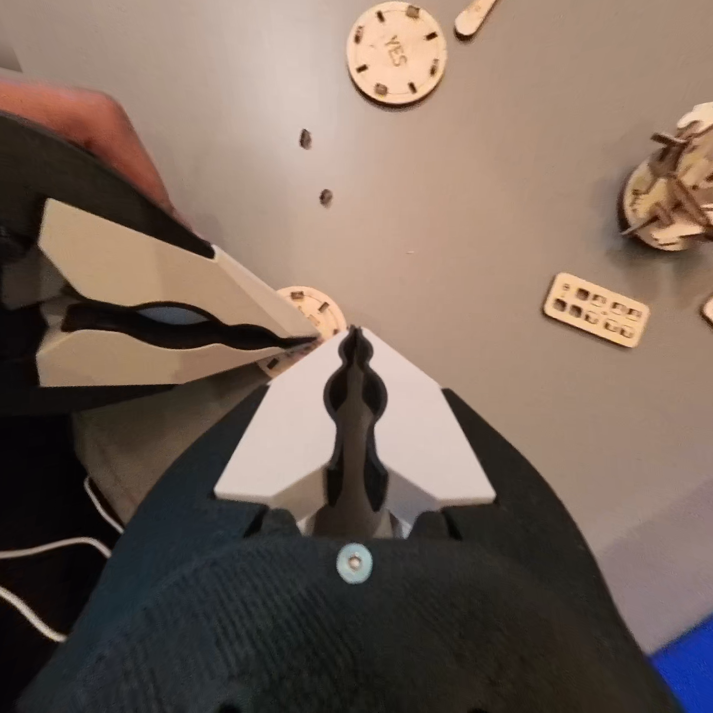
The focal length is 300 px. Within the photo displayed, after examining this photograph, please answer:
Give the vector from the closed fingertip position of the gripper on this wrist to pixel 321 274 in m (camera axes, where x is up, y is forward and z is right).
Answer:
(0.030, 0.011, -0.019)

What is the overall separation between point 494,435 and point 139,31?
0.259 metres

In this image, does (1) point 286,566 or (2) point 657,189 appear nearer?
(1) point 286,566

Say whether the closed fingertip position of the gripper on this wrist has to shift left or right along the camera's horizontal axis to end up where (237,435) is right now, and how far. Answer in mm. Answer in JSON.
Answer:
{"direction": "left", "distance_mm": 31}

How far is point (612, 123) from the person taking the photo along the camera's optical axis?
163 millimetres

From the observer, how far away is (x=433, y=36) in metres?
0.159

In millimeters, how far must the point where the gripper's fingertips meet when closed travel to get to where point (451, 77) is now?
146

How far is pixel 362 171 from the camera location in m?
0.163

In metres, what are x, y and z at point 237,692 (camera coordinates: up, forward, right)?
(-0.042, 0.038, -0.015)

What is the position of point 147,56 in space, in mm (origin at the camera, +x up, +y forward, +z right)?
(160, 160, -112)

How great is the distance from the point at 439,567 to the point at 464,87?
0.218m

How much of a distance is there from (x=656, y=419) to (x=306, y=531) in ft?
0.661

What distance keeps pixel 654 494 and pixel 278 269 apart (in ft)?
0.799

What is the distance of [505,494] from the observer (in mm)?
65

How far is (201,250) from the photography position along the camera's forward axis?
0.100 meters

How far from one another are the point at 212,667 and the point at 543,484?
68 millimetres

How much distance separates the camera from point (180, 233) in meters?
0.094

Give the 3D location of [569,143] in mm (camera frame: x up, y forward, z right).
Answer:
(116, 163, 116)

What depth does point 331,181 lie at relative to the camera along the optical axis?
163mm

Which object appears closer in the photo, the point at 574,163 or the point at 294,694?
the point at 294,694

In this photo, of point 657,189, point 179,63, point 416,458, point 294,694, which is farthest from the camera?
point 179,63

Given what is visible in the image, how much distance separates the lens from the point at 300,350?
0.531ft

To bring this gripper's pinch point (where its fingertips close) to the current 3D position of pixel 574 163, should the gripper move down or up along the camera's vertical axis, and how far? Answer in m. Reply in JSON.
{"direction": "up", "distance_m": 0.091}

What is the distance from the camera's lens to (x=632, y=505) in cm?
16.7

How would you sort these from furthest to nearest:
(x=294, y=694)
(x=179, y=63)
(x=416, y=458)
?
1. (x=179, y=63)
2. (x=416, y=458)
3. (x=294, y=694)

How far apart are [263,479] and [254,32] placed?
224 millimetres
